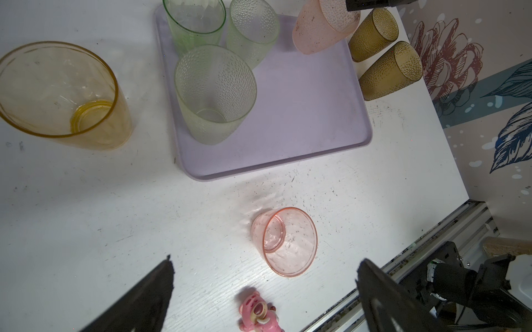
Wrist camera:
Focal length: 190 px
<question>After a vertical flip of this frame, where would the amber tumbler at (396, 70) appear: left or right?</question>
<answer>right</answer>
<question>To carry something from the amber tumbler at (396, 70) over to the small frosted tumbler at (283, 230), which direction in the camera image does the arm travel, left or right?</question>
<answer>left</answer>
